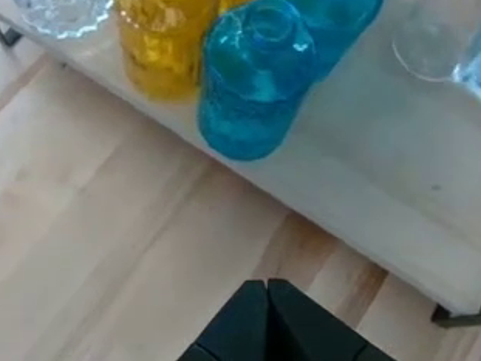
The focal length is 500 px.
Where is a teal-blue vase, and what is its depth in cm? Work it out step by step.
Pixel: (260, 55)
Endpoints: (205, 74), (309, 85)
Size in the image = √((309 − 205)² + (85 − 74)²) = 105 px
Real size ≈ 5.6 cm
Depth = focal length × real size / size in the image = 500 × 5.6 / 105 = 26.7 cm
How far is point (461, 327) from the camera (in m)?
0.350
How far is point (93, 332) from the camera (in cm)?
34.6
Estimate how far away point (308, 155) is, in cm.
34.6
